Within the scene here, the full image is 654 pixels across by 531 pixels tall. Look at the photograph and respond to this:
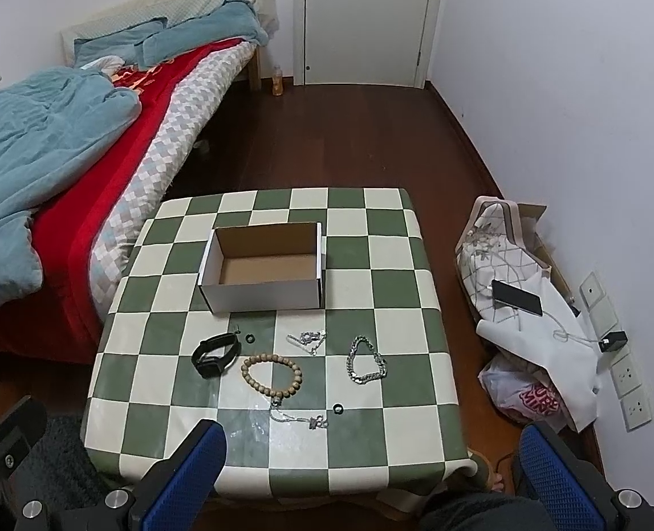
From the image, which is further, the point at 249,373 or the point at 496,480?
the point at 496,480

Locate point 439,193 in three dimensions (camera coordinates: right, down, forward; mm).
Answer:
(481, -328, 1473)

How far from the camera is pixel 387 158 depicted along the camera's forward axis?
164.4 centimetres

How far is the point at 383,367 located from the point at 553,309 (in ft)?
2.072

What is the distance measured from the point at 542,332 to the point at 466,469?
0.500 meters

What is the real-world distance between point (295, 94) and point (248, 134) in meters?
0.620

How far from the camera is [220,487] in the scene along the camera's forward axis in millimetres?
372

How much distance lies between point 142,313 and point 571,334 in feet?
3.102

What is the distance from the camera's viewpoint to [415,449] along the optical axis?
393mm

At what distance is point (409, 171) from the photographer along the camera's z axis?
157.8 cm

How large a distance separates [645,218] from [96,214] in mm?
1243

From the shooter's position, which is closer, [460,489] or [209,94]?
[460,489]

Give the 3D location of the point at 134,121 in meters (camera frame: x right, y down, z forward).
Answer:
(-0.634, -0.488, 0.957)

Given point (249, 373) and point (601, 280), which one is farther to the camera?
point (601, 280)

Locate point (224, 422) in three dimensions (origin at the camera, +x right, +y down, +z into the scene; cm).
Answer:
(-14.3, 20.3, 42.3)

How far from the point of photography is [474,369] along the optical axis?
923 millimetres

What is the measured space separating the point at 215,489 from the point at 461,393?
0.727 m

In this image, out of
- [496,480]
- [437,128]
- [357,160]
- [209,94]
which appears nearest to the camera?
[496,480]

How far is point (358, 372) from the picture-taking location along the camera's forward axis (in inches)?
18.48

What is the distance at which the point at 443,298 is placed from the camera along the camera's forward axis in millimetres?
1097

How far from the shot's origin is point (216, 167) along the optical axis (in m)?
1.607

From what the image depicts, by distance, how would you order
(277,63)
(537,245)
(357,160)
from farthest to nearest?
(277,63)
(357,160)
(537,245)

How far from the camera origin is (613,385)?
2.096 feet
